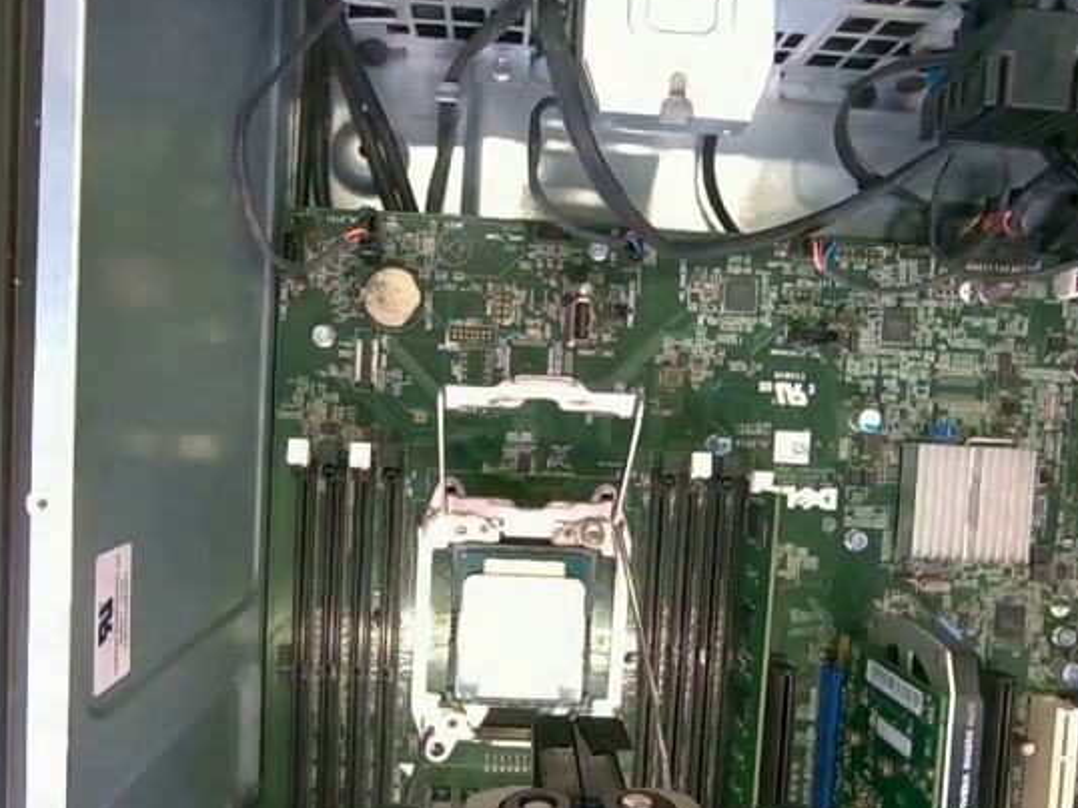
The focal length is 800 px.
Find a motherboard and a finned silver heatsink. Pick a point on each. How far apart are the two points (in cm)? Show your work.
Motherboard: pixel (716, 460), depth ≈ 27.5 cm
Finned silver heatsink: pixel (964, 494), depth ≈ 28.3 cm
Difference across the image ≈ 9.3 cm
Depth difference = 28.3 - 27.5 = 0.8 cm
Total distance = sqrt(difference across the image^2 + depth difference^2) = sqrt(9.3^2 + 0.8^2) = 9.3 cm
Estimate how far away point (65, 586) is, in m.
0.133
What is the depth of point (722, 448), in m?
0.281
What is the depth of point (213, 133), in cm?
21.8
